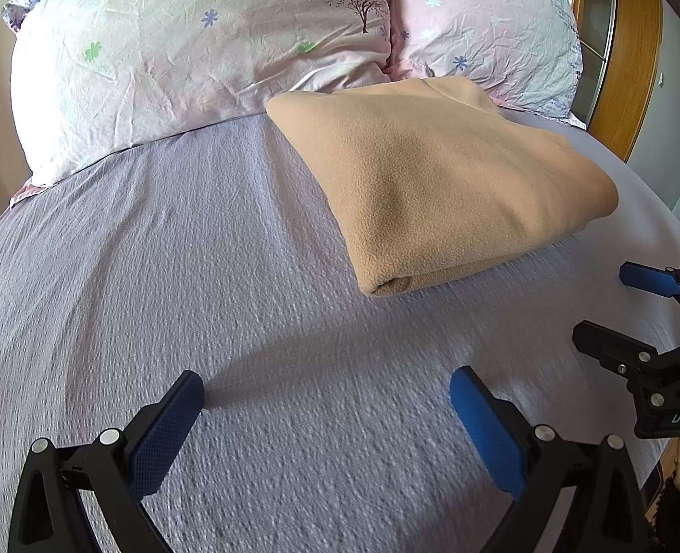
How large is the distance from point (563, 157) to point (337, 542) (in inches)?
9.58

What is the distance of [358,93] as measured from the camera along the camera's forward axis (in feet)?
0.83

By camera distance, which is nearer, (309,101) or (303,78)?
(309,101)

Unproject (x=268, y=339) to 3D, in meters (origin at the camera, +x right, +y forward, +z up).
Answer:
(-0.031, 0.127, -0.028)

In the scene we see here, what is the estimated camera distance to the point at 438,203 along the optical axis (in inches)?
5.18

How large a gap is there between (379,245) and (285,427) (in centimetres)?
8.1

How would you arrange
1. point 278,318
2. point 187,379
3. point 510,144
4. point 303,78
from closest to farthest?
1. point 187,379
2. point 278,318
3. point 510,144
4. point 303,78

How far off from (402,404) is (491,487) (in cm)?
5.3

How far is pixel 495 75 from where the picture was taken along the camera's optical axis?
0.34m

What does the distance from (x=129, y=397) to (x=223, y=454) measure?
5.4cm

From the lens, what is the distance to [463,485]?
0.279 feet

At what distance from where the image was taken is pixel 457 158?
5.61 inches

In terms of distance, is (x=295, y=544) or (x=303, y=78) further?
(x=303, y=78)

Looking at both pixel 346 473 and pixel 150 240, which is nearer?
pixel 346 473

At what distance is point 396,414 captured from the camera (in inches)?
4.17

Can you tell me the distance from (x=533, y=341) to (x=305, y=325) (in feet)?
0.38

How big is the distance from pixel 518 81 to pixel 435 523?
1.820ft

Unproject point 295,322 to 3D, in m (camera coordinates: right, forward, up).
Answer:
(-0.020, 0.133, -0.021)

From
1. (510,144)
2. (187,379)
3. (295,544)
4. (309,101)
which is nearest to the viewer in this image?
(295,544)

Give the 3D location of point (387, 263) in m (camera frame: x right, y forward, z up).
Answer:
(0.019, 0.118, 0.005)

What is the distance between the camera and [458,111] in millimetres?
193

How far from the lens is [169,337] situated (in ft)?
0.41

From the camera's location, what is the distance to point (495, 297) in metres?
0.14
